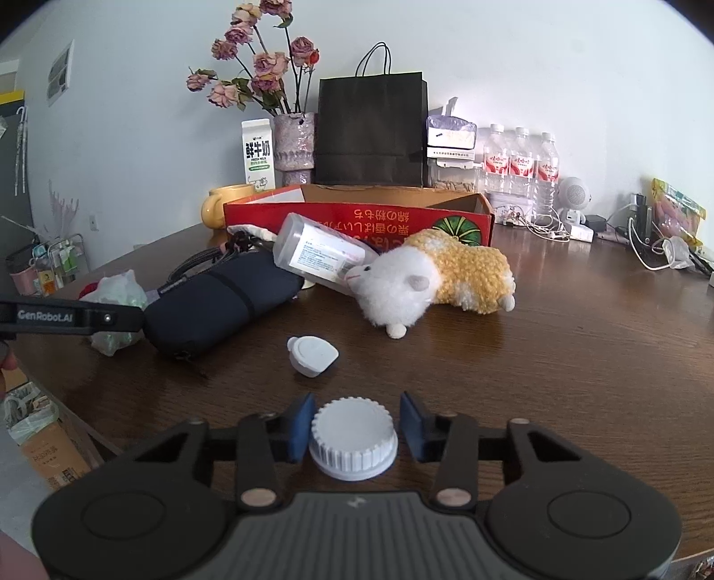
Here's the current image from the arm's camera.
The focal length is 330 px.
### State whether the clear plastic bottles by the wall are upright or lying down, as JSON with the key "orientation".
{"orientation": "upright"}

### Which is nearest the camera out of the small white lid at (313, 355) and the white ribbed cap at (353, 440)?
white ribbed cap

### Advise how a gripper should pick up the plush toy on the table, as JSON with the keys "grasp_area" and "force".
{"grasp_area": "around the middle of the body", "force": "gentle, since it is soft and squashes easily"}

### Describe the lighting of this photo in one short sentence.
The scene is lit well enough to see the objects clearly, with a soft sheen on the dark tabletop.

